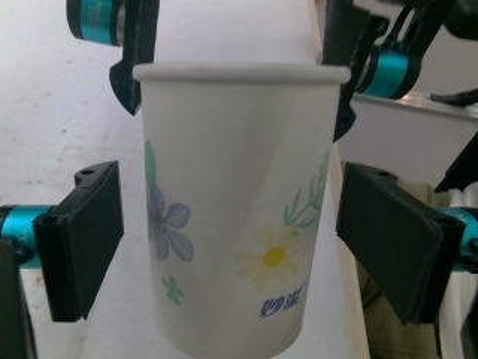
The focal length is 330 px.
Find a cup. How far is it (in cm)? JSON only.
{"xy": [236, 217], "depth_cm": 7.8}
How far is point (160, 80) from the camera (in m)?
0.073
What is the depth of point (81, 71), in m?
0.281
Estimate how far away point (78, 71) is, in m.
0.280
